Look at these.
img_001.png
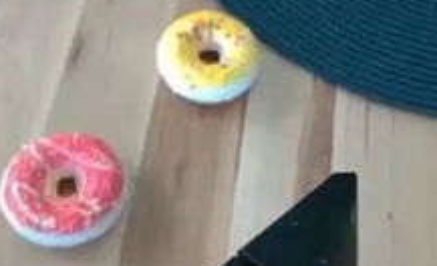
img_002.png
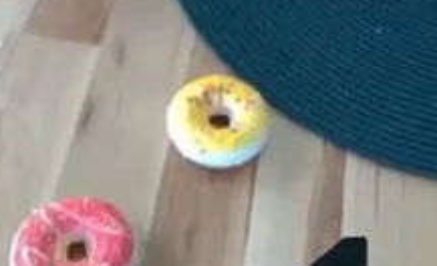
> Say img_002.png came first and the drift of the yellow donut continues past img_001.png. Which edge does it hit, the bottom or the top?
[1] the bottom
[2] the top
[2]
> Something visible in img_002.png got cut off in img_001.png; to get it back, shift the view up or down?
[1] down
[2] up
[2]
